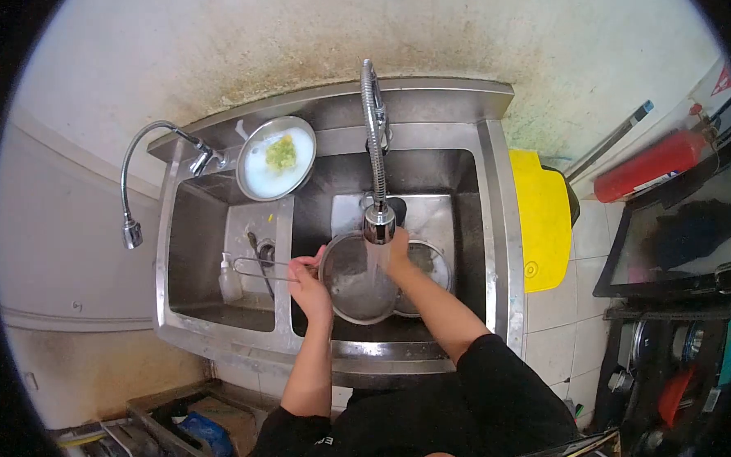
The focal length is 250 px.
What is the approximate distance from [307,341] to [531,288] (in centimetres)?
65.9

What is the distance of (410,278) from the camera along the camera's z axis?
0.429 m

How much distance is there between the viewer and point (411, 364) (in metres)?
0.434

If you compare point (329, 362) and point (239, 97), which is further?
point (239, 97)

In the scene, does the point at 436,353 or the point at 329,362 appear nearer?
the point at 329,362

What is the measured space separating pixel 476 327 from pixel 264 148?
55.6 cm

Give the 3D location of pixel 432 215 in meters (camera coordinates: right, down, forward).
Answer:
(0.213, -0.043, 0.788)

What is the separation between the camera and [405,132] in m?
0.533

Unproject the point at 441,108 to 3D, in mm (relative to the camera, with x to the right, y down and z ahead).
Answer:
(159, -255, 473)

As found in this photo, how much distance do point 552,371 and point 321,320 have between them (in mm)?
1587

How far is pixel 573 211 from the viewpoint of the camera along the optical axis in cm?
59.7

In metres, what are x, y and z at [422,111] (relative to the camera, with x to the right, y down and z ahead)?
(0.119, -0.248, 0.485)

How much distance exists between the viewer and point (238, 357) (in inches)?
18.62

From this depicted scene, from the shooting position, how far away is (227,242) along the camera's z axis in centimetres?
86.5

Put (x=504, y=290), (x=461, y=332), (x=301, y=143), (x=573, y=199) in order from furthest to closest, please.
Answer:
(x=573, y=199) > (x=301, y=143) > (x=504, y=290) > (x=461, y=332)

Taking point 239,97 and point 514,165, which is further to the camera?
point 514,165

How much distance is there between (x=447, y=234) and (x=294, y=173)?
492mm

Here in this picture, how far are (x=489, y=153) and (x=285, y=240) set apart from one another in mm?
477

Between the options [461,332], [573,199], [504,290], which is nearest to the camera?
[461,332]

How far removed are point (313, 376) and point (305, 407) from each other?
2.24 inches

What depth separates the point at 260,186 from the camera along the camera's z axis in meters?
0.486

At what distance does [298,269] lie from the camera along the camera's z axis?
387 mm

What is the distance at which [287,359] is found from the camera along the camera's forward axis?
1.490ft
